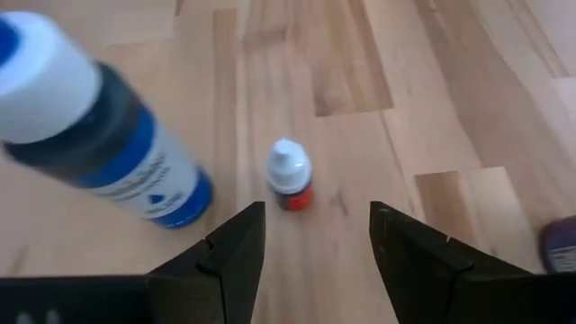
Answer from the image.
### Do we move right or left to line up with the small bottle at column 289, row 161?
left

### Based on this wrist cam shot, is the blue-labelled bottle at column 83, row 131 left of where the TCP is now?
Yes.

